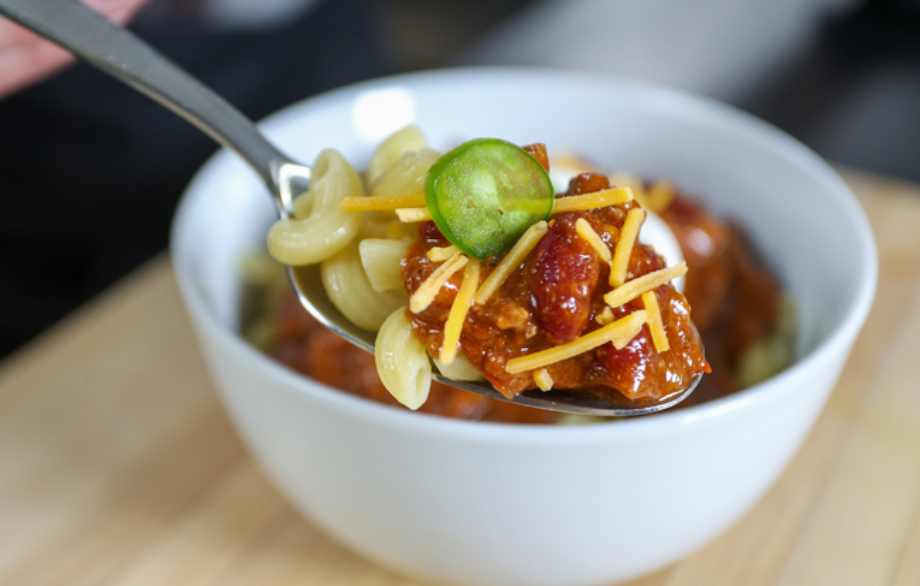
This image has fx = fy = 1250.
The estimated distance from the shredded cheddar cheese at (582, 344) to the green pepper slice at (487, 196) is 29 mm.
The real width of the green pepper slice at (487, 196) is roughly 19 mm.
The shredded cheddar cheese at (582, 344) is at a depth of 201 mm.
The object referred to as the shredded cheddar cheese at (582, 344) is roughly 24 mm long.
